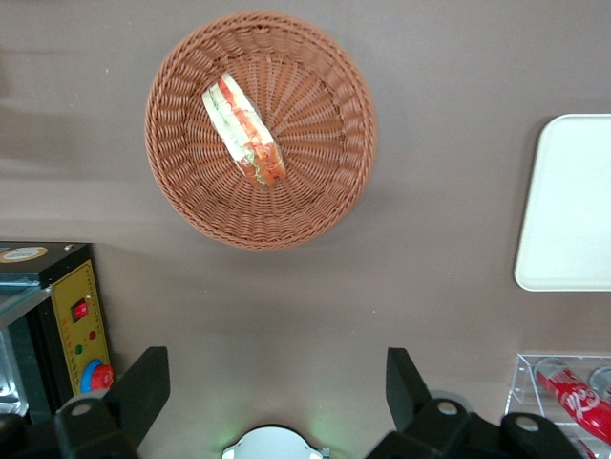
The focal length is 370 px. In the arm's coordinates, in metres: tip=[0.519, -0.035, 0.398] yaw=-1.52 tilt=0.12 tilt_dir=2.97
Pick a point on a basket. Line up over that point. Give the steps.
Basket: pixel (304, 83)
Spot straight below the gripper: (305, 194)
Gap right in the picture ≈ 0.000 m
Gap up in the picture ≈ 0.149 m
Picture right, in the arm's axes = (cos(yaw), sin(yaw)) = (cos(-1.52), sin(-1.52)) = (0.051, -0.999)
Picture up, in the arm's axes = (-sin(yaw), cos(yaw)) = (0.999, 0.051)
Move = gap right * picture right + gap up * picture up = 0.000 * (0.051, -0.999) + 0.149 * (0.999, 0.051) = (0.149, 0.008) m
New position = tip + move = (0.519, -0.035) + (0.149, 0.008) = (0.668, -0.027) m
Distance to move = sqrt(0.149^2 + 0.008^2) = 0.149 m
Lined up already (within 0.02 m)? 0.149 >= 0.02, so no
